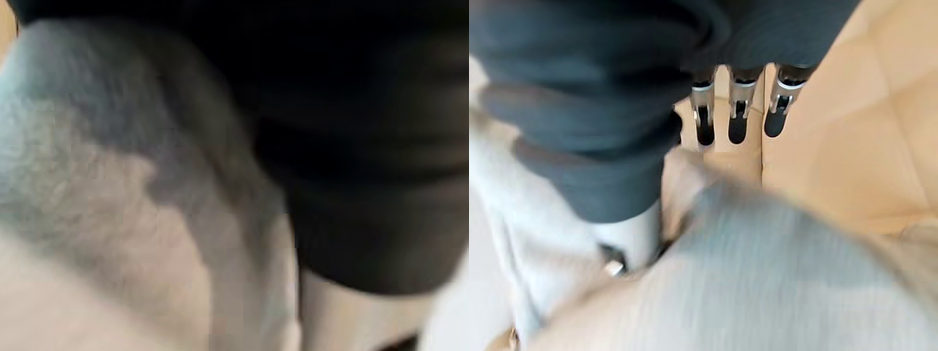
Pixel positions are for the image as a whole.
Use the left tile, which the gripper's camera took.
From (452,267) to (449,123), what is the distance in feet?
0.12

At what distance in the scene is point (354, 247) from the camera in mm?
64

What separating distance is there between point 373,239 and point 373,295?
1.5 centimetres

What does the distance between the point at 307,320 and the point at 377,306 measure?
0.02m

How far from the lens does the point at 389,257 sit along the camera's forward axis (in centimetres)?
6.4

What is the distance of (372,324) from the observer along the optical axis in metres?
0.07

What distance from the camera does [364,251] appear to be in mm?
64

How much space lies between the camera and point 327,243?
0.219ft

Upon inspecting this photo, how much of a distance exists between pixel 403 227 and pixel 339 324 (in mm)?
29

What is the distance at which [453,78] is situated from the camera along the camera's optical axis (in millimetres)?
48

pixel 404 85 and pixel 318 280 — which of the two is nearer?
pixel 404 85

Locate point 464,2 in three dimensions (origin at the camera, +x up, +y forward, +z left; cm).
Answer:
(1.9, 4.4, -2.6)

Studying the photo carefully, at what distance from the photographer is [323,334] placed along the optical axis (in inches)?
3.06

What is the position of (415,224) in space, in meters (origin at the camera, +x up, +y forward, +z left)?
(-0.009, 0.060, -0.030)

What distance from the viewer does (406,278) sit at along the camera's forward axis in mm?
66

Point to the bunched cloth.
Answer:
(118, 218)

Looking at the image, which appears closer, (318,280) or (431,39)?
(431,39)
